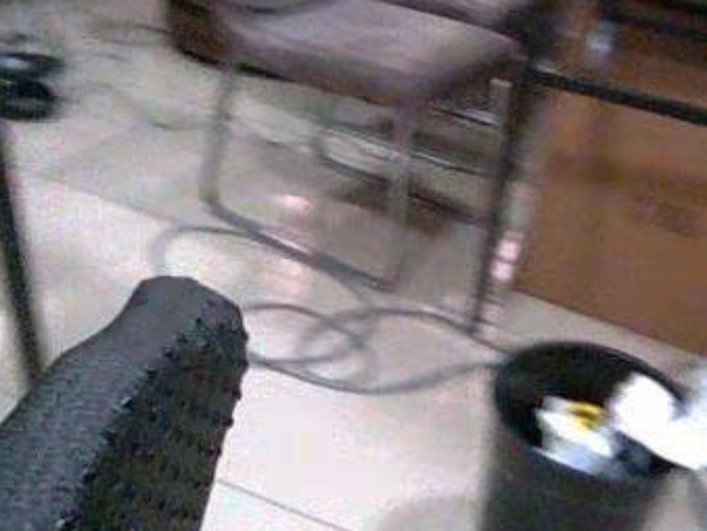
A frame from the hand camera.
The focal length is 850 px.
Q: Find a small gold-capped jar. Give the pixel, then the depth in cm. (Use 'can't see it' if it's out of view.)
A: can't see it
Q: Do you have the bin in sight? Return a boolean.
A: true
